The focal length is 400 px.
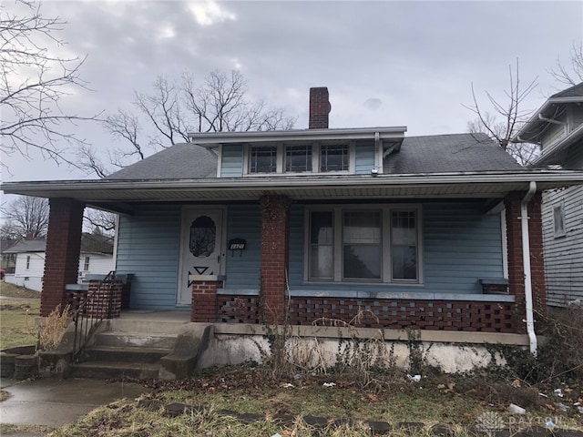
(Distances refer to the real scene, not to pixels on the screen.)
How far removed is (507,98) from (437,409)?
13527 millimetres

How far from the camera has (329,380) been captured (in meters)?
5.76

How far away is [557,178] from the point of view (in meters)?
5.75

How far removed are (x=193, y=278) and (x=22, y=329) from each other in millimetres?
7523

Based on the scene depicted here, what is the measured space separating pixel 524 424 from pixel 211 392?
357cm

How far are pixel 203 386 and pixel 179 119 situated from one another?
23720mm

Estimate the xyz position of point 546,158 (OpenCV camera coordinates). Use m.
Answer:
(7.35, -1.72, 11.58)

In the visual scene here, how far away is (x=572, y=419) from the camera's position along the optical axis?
4352 mm

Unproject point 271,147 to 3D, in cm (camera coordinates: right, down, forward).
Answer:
(-47, -168, 953)

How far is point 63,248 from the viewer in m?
7.43

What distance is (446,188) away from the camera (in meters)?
6.40

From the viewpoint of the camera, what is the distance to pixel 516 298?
6215 millimetres

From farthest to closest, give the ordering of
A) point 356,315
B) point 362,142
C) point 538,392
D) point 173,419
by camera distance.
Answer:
point 362,142, point 356,315, point 538,392, point 173,419

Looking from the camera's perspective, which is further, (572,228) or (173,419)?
(572,228)

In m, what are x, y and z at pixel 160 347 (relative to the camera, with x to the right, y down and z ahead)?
(-2.16, 2.13, 6.62)

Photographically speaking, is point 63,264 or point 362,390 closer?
point 362,390

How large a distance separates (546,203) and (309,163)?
28.8 feet

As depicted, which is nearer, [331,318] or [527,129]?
[331,318]

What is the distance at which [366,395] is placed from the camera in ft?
16.7

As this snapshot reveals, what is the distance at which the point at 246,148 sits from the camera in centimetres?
952

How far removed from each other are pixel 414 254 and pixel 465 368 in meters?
2.87

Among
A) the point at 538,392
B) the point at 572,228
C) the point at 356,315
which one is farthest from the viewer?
the point at 572,228

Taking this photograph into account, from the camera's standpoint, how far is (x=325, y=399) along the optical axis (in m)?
4.93
